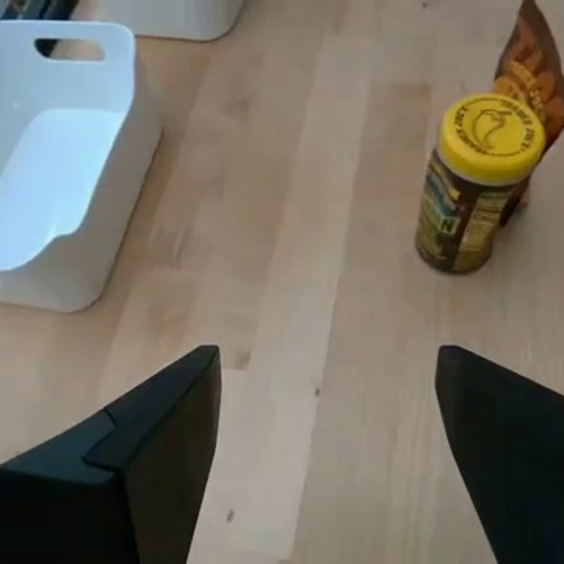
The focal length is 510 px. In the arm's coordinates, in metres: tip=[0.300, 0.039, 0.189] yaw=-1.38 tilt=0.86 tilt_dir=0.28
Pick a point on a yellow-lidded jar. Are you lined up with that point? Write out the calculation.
Yellow-lidded jar: at (491, 140)
Where the gripper would land if lowered vertically: (339, 491)
Gap right in the image ≈ 0.081 m
Gap up in the image ≈ 0.139 m
Image right, in the arm's axes = (cos(yaw), sin(yaw)) = (cos(-1.38), sin(-1.38)) = (0.190, -0.982)
Image up, in the arm's axes = (-sin(yaw), cos(yaw)) = (0.982, 0.190)
Move = gap right × image right + gap up × image up = 0.081 × (0.190, -0.982) + 0.139 × (0.982, 0.190) = (0.152, -0.053) m
Target = tip + move = (0.300, 0.039) + (0.152, -0.053) = (0.452, -0.014) m
Length of the move = √(0.152² + (-0.053)²) = 0.161 m
Lined up (within 0.02 m)? 0.161 ≥ 0.02, so no
